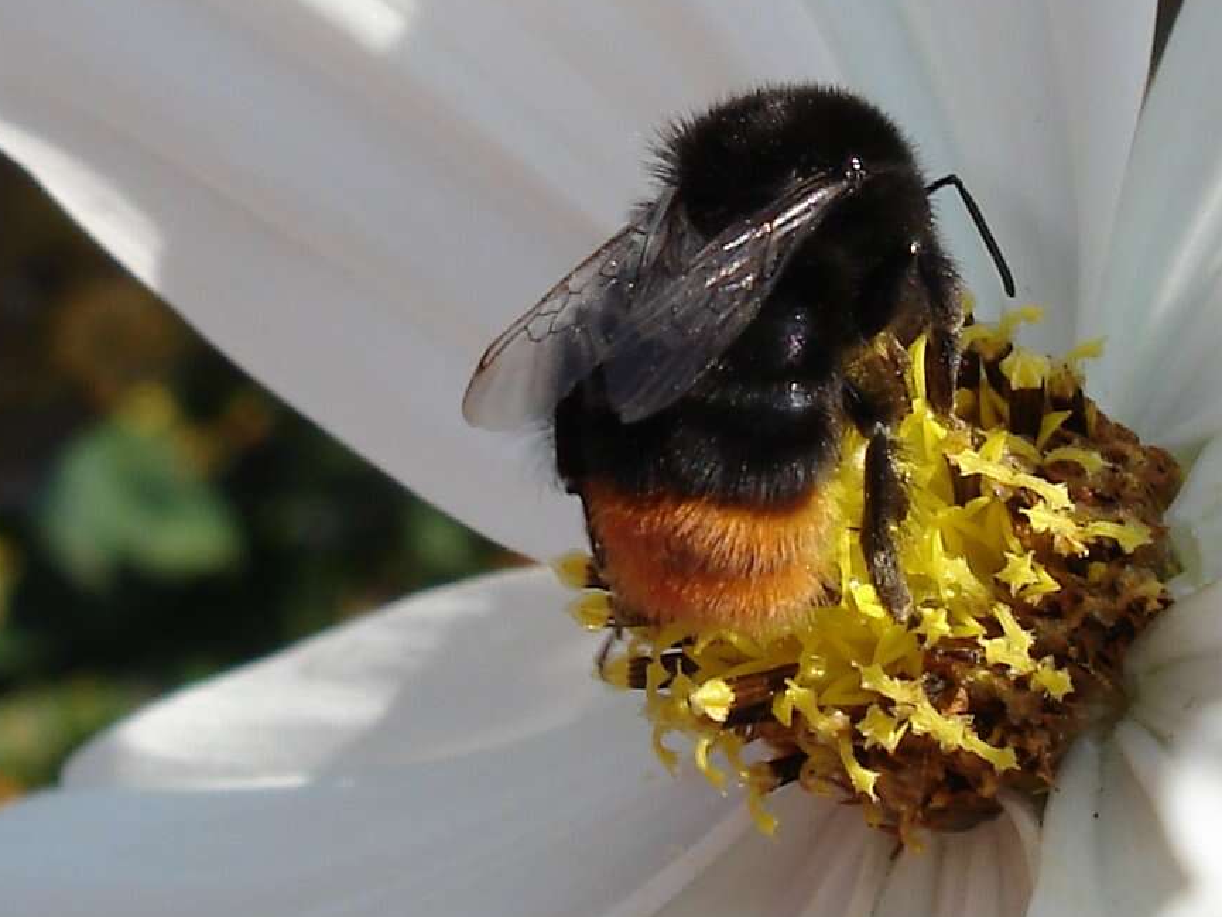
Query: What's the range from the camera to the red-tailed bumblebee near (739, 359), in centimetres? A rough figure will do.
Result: 11
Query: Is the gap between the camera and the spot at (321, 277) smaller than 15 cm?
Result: yes
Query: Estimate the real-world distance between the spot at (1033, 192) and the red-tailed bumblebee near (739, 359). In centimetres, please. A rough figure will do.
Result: 1
